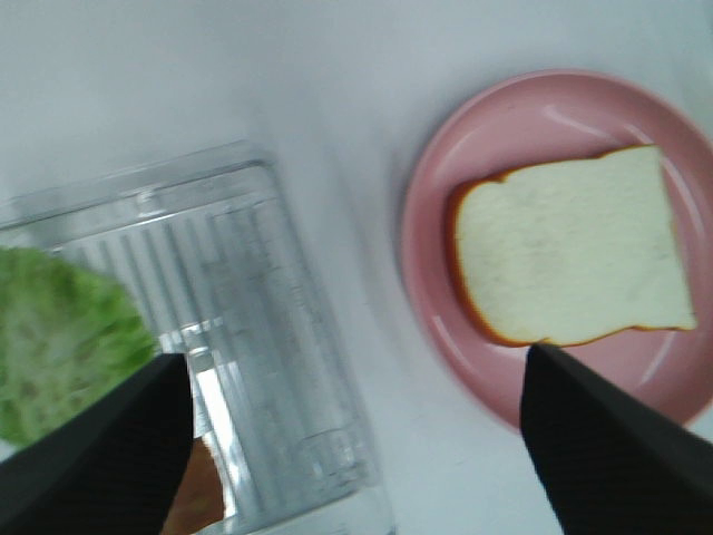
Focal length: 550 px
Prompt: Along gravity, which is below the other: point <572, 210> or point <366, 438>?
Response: point <366, 438>

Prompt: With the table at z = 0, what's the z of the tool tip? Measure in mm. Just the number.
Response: 182

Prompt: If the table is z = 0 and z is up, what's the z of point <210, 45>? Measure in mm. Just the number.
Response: 0

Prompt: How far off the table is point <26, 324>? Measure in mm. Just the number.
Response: 43

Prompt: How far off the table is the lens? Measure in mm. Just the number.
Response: 303

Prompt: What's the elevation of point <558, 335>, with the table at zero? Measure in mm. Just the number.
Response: 25

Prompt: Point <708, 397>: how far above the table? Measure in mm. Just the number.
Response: 31

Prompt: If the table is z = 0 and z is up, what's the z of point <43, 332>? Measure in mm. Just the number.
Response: 30

